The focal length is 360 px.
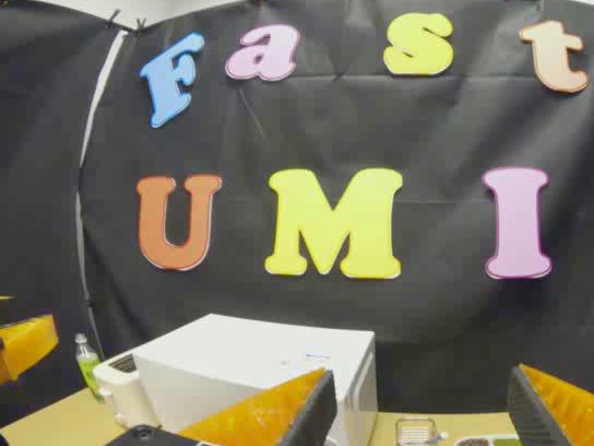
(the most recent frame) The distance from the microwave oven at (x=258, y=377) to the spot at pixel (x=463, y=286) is 0.56 meters.
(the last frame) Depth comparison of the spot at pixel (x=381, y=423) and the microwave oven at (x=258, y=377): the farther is the spot at pixel (x=381, y=423).
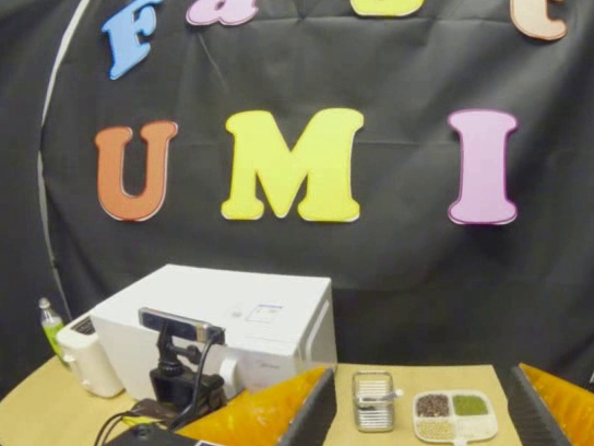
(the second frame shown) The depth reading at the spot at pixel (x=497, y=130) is 0.70 meters.
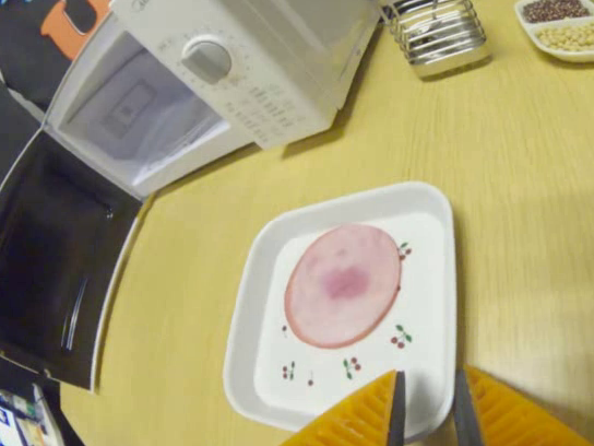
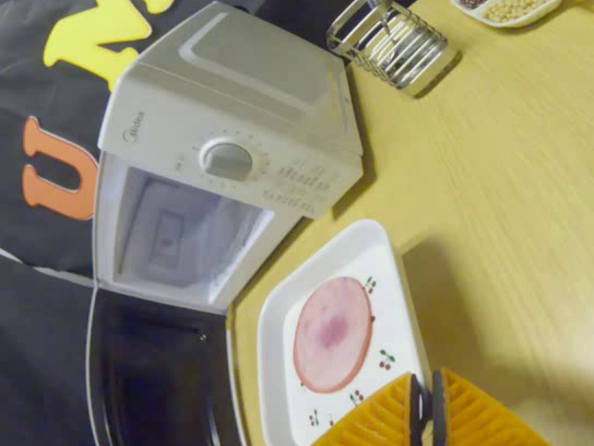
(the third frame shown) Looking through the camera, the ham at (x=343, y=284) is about 0.20 meters away.
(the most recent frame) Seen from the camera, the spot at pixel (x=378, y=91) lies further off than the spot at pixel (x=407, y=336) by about 0.24 meters.
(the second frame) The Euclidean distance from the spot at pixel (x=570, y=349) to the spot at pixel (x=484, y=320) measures 0.32 meters.
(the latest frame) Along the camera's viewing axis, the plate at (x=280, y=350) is 0.27 meters out.
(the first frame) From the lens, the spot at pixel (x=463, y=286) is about 0.77 meters away.
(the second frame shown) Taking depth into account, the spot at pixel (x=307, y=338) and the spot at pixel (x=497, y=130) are 0.67 meters apart.
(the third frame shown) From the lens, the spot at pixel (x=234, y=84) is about 0.27 meters away.
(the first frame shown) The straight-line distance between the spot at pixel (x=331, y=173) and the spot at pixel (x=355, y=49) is 0.42 meters.
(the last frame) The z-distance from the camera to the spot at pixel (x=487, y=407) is 0.09 meters.
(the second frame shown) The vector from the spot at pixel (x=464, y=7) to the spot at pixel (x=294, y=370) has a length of 1.00 meters.
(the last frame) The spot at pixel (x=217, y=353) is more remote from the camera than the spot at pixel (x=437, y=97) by 0.28 meters.
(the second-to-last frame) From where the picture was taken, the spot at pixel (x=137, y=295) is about 0.42 meters away.
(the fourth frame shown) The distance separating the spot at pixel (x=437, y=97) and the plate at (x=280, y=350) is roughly 0.29 meters.
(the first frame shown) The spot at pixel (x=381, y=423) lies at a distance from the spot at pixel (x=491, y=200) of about 0.67 meters.
